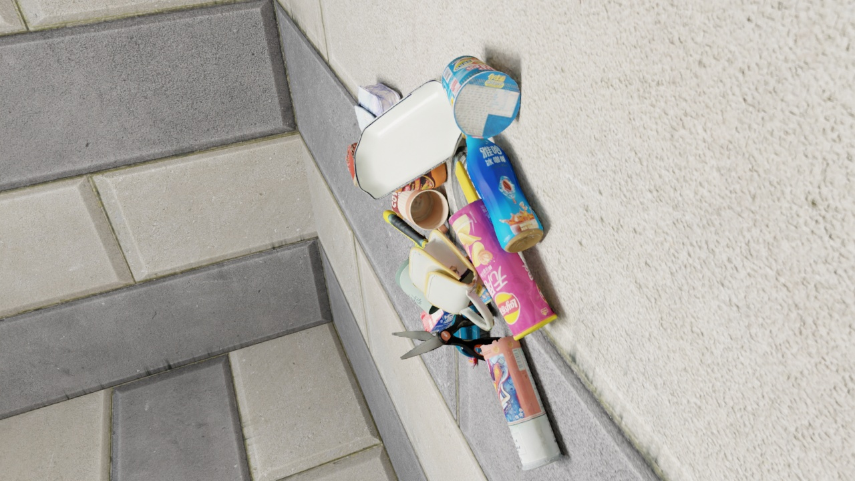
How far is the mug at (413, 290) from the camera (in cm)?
124.2
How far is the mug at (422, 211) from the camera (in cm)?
128.0
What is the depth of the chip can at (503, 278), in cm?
92.6
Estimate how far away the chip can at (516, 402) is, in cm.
104.0
